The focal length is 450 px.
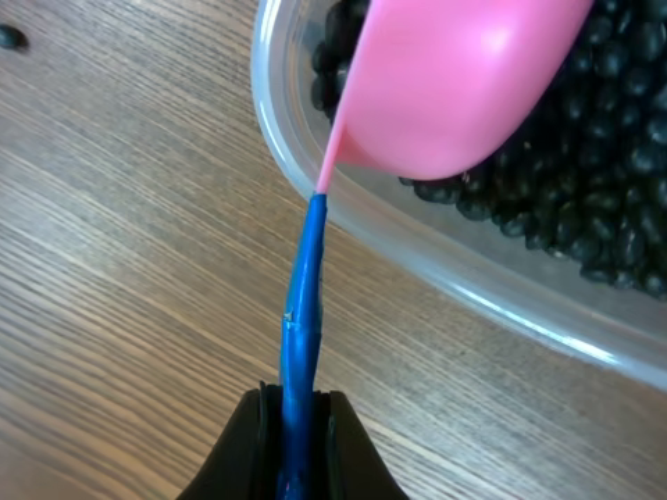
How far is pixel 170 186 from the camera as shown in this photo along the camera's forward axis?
0.190m

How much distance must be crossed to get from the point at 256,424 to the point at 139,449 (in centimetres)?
21.1

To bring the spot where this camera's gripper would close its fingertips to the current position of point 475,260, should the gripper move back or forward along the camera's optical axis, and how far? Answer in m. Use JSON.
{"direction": "forward", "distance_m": 0.021}

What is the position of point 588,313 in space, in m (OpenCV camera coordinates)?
(0.061, 0.015, 0.114)

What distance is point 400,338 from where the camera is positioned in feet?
0.655

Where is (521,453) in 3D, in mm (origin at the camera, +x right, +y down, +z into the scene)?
(85, 93, 211)

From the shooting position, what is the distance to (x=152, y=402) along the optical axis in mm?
231

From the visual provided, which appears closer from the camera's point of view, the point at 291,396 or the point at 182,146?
the point at 291,396

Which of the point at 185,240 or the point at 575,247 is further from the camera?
the point at 185,240

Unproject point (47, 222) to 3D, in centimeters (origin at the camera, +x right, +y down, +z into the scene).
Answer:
(-13.6, -1.3, 20.4)

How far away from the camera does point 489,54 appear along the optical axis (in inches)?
4.10

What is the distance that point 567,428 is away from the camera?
0.204 metres

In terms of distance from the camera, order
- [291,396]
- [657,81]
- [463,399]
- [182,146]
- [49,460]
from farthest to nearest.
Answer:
[49,460], [463,399], [182,146], [657,81], [291,396]

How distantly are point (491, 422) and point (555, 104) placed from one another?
5.48 inches

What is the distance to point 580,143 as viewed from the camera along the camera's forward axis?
13.9 cm

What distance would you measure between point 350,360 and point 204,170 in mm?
106

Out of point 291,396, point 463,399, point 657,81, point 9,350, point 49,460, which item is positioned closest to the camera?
point 291,396

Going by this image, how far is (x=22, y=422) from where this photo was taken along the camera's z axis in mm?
251

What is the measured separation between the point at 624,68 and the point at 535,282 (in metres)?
0.069

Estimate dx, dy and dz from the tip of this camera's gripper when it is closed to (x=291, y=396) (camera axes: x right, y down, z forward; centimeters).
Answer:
(0.0, -0.8, -1.1)

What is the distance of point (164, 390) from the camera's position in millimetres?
228

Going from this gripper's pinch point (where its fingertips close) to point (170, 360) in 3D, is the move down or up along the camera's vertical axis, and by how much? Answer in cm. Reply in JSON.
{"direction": "down", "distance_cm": 2.1}

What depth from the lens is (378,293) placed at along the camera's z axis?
19.4 cm

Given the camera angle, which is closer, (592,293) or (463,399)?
(592,293)

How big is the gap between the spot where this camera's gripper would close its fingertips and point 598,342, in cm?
7.3

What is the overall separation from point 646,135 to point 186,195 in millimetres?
162

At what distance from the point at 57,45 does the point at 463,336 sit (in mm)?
209
